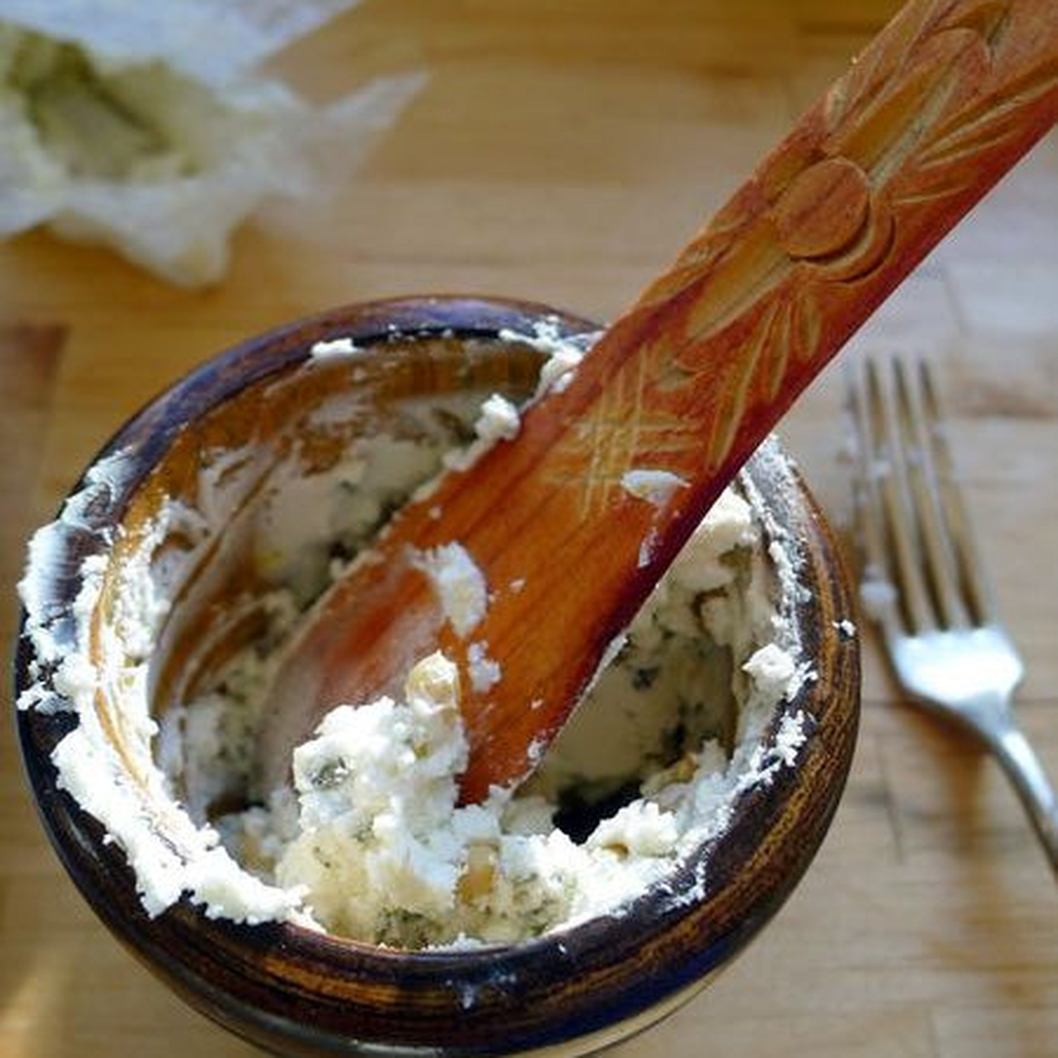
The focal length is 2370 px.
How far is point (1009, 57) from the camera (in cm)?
26.5
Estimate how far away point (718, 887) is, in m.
0.279
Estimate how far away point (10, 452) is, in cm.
39.1
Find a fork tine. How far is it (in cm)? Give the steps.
Position in the image: (871, 504)
Endpoints: (852, 360), (887, 638)
Apparent span = sqrt((887 - 852)^2 + (638 - 360)^2) = 280 px
True span: about 4.5 cm
Depth = focal length * true span / apparent span = 2370 * 4.5 / 280 = 38.1 cm
